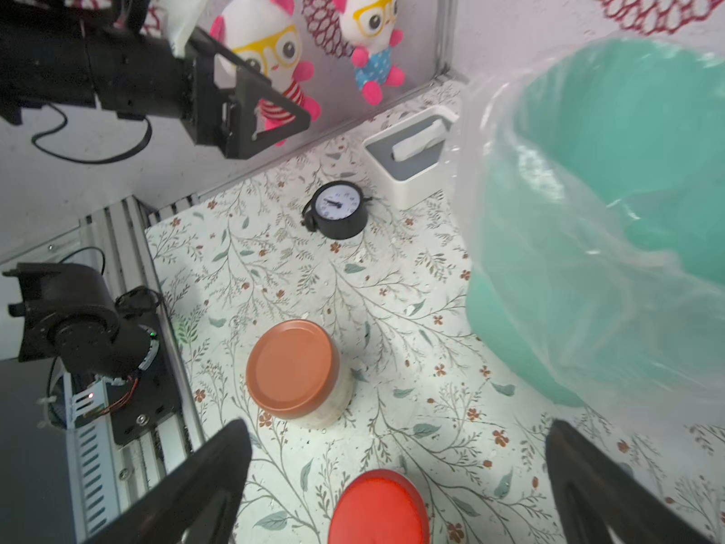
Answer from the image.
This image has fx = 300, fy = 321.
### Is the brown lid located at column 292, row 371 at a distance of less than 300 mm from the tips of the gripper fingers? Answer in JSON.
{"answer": true}

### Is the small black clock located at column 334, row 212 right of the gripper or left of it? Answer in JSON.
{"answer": "left"}

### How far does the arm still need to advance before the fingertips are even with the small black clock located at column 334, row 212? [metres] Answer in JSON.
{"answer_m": 0.398}

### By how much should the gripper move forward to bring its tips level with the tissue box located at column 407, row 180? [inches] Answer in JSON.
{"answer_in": 16.5}

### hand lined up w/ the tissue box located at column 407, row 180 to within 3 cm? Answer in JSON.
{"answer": true}

